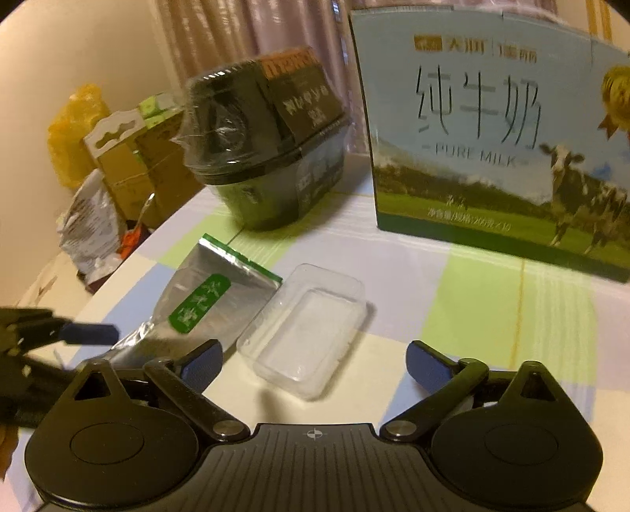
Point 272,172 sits 0.243 m from the camera.
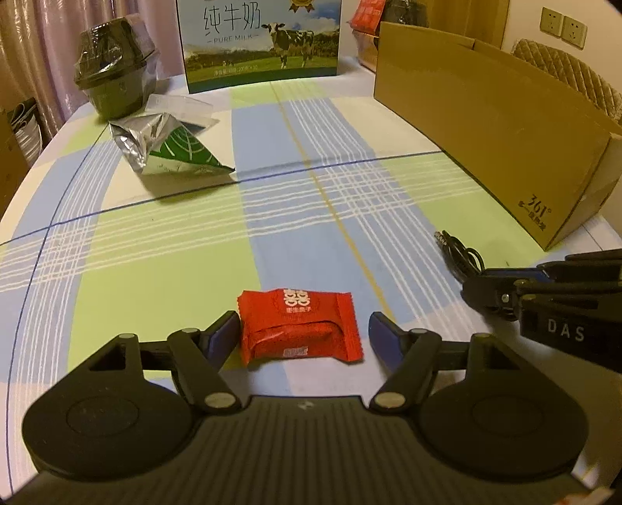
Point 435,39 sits 0.235 m from the camera.
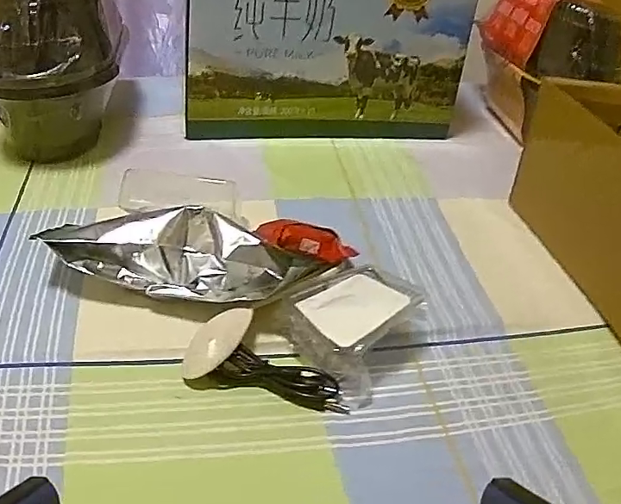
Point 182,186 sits 0.440 m from the camera.
